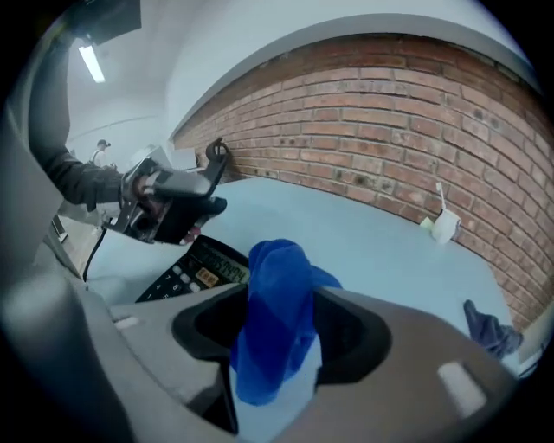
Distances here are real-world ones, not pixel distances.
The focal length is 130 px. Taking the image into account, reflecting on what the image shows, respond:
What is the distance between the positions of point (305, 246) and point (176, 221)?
0.246 metres

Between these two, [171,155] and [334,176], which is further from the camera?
[171,155]

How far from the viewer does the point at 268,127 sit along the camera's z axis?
2.070 ft

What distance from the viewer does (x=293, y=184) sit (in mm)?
658

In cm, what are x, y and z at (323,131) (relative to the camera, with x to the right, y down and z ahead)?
(18.9, -37.4, 46.4)

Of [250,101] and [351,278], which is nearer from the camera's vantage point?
[351,278]

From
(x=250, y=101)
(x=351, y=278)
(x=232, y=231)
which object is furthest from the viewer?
(x=250, y=101)

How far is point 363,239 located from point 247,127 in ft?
2.933

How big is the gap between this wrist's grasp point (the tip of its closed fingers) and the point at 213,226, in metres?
0.298

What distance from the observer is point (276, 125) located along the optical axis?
59.5 cm

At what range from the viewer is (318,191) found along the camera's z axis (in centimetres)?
57.2

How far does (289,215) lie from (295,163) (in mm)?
345

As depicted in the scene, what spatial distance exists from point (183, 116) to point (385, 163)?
209.8 centimetres

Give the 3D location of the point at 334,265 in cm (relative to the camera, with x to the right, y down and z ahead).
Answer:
(11.1, 8.5, 23.6)

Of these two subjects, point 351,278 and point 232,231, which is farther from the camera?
point 232,231

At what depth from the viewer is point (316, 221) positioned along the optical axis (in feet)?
1.206

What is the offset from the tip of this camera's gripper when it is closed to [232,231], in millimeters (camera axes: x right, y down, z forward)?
(-111, -27, 225)

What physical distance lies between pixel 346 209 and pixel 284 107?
0.569 metres

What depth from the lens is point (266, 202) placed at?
47.4 centimetres

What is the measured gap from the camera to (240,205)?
0.457 m

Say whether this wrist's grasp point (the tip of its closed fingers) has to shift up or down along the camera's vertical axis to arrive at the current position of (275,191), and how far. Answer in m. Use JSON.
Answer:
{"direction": "up", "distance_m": 0.185}

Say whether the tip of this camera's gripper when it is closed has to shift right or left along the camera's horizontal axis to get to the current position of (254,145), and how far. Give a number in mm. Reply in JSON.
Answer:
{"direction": "left", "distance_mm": 135}

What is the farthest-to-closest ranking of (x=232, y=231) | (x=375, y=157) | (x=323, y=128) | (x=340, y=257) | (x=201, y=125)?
(x=201, y=125)
(x=323, y=128)
(x=375, y=157)
(x=232, y=231)
(x=340, y=257)

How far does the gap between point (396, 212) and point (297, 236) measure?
1.330 feet

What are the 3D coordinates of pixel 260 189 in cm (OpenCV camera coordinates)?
(-8.0, -14.5, 59.2)

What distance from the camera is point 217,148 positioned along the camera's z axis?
2.683 feet

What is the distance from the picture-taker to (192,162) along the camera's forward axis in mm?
1406
